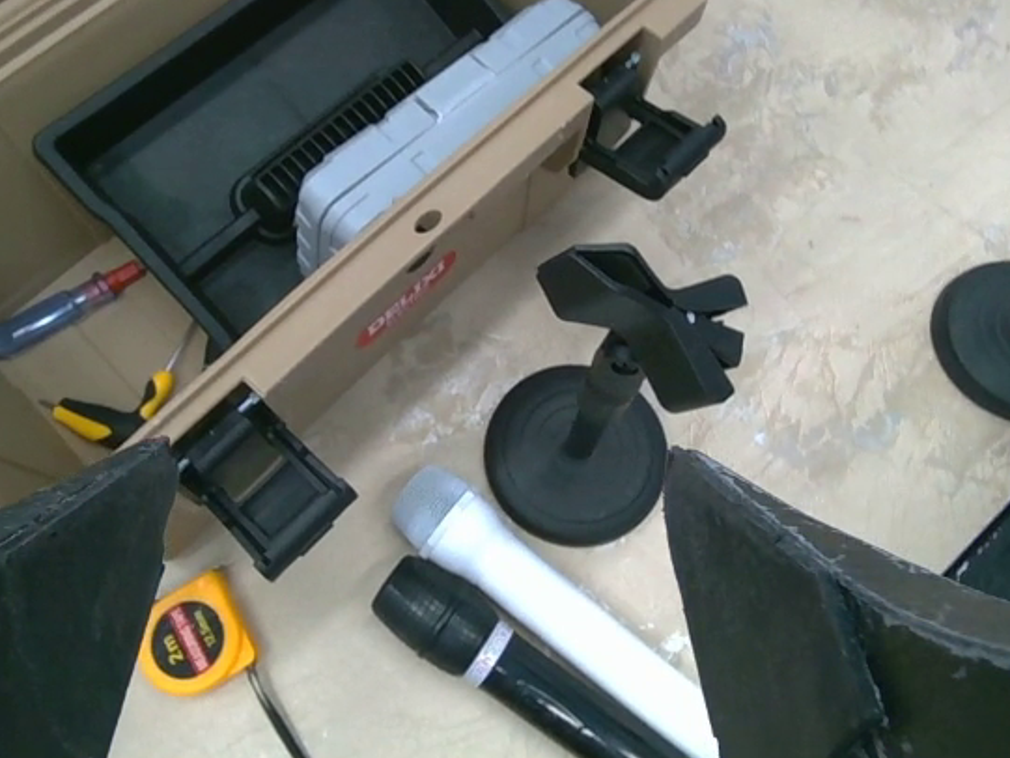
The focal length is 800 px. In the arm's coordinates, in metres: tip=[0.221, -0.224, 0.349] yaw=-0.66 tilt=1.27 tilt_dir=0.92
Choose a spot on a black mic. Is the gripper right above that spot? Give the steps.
Black mic: at (432, 607)
Going straight down, the gripper lands at: (466, 612)
Error right in the picture ≈ -0.018 m
Error up in the picture ≈ 0.002 m
Picture right, in the arm's axes = (cos(yaw), sin(yaw)) = (cos(-0.66), sin(-0.66)) = (0.790, -0.613)
Picture up, in the arm's axes = (-sin(yaw), cos(yaw)) = (0.613, 0.790)
Move = error right × picture right + error up × picture up = -0.018 × (0.790, -0.613) + 0.002 × (0.613, 0.790) = (-0.013, 0.013) m
Goal = tip + move = (0.221, -0.224) + (-0.013, 0.013) = (0.208, -0.211) m
Distance to move = √((-0.013)² + 0.013²) = 0.018 m
Lined up (within 0.02 m)? 0.018 < 0.02, so yes
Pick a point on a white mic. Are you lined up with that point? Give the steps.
White mic: at (443, 518)
Going straight down, the gripper lands at: (466, 612)
Error right in the picture ≈ -0.013 m
Error up in the picture ≈ 0.047 m
Picture right, in the arm's axes = (cos(yaw), sin(yaw)) = (cos(-0.66), sin(-0.66)) = (0.790, -0.613)
Picture up, in the arm's axes = (-sin(yaw), cos(yaw)) = (0.613, 0.790)
Move = error right × picture right + error up × picture up = -0.013 × (0.790, -0.613) + 0.047 × (0.613, 0.790) = (0.019, 0.045) m
Goal = tip + move = (0.221, -0.224) + (0.019, 0.045) = (0.240, -0.179) m
Distance to move = √(0.019² + 0.045²) = 0.049 m
Lined up (within 0.02 m)? 0.049 ≥ 0.02, so no
